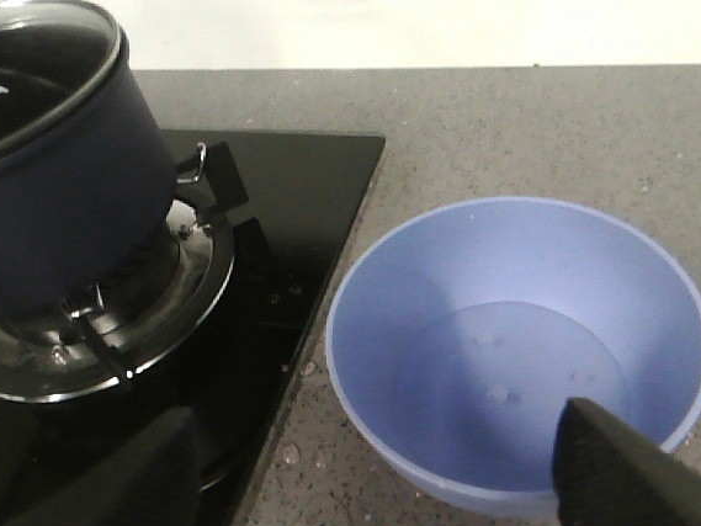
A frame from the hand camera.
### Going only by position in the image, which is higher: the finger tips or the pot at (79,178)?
the pot at (79,178)

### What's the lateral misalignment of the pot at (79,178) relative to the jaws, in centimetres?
left by 13.2

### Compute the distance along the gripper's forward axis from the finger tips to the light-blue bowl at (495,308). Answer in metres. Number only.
0.191

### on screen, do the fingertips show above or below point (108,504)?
above

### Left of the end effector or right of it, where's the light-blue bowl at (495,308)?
right

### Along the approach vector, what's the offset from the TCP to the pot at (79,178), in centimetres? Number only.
17.1

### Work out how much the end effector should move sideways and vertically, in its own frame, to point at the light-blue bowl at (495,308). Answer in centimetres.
right by 6.2 and down by 5.2

